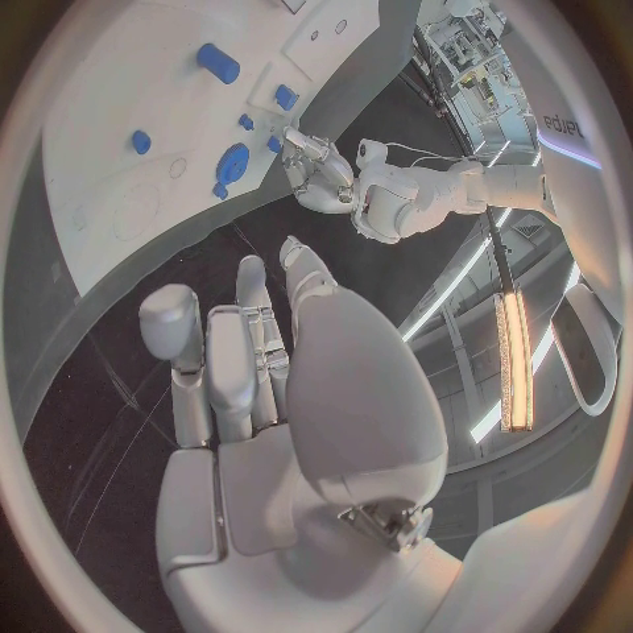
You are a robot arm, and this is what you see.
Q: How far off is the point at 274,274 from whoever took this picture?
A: 34.8 inches
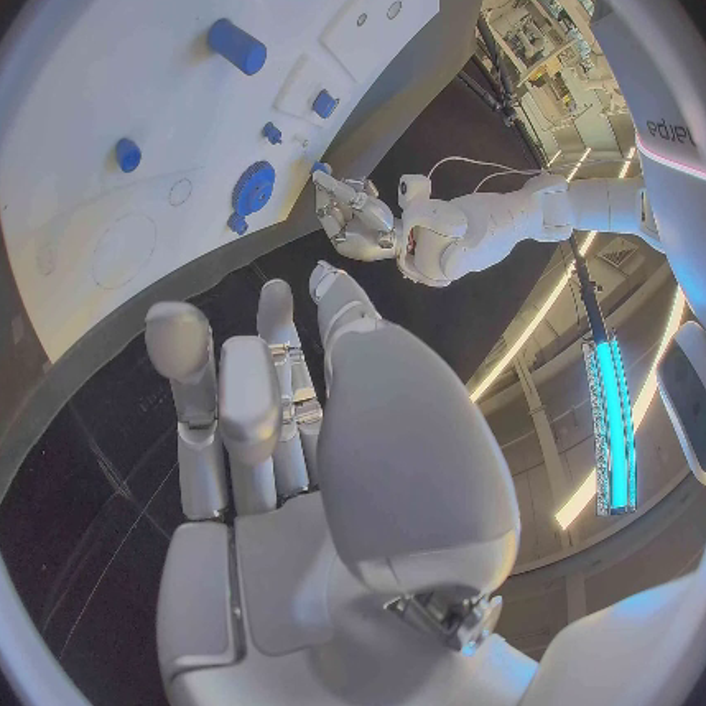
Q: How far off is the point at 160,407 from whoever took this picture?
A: 21.2 inches
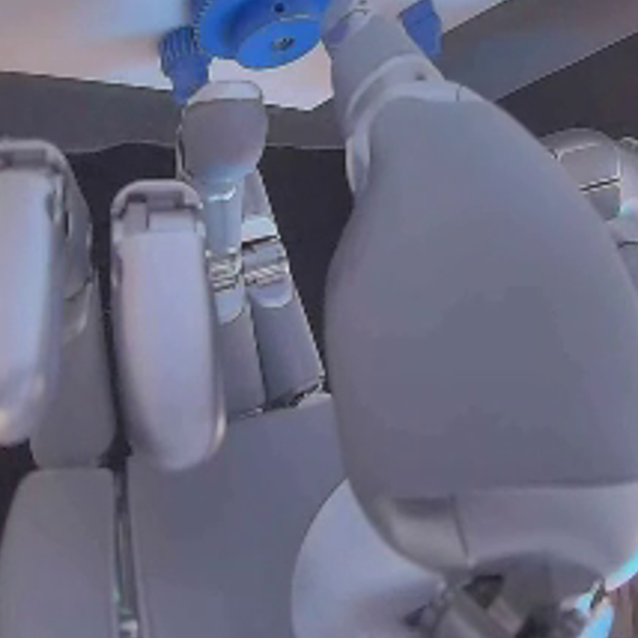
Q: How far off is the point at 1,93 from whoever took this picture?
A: 5.1 inches
